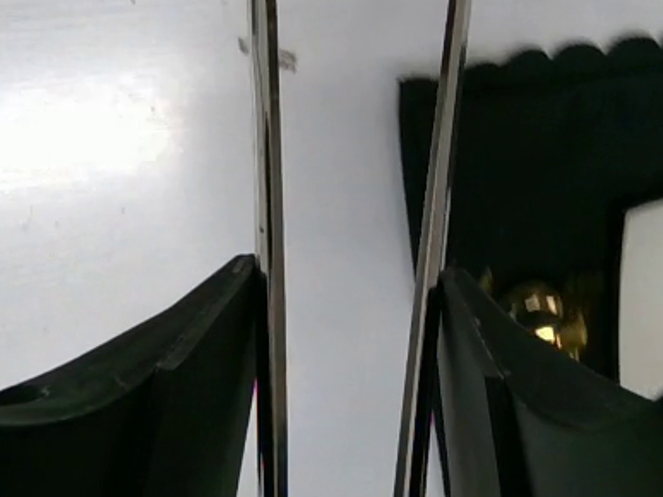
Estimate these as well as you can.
which farther pixel (17, 65) or pixel (226, 437):
pixel (17, 65)
camera-to-pixel (617, 239) distance (m):
0.371
pixel (595, 17) distance to camera (m):
0.361
pixel (537, 11) camera distance (m):
0.355
distant one of pixel (585, 211), pixel (574, 417):
pixel (585, 211)
measured distance pixel (226, 437) to pixel (574, 417) (m):
0.074
